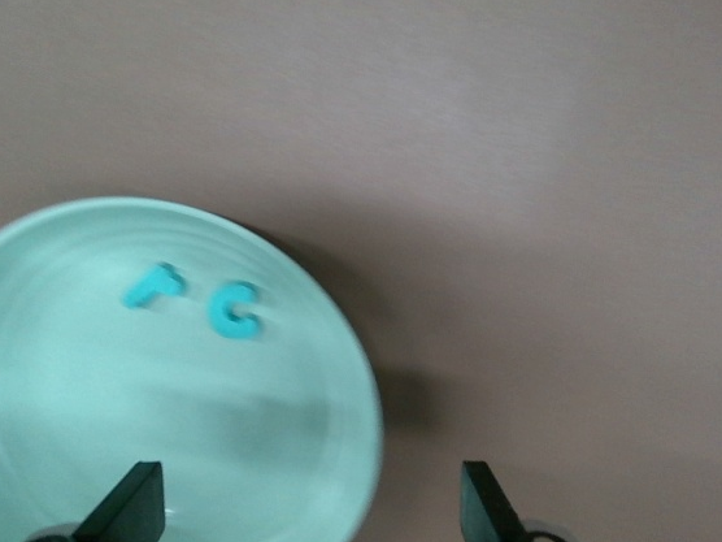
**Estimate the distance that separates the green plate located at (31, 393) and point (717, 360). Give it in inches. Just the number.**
12.4

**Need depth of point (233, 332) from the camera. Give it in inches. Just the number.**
8.6

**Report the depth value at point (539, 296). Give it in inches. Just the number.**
8.8

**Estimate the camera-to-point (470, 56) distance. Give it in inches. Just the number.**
8.0

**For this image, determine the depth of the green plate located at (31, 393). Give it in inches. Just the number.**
9.0

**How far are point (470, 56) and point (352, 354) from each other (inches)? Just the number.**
5.1

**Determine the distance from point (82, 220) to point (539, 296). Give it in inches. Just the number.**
7.7

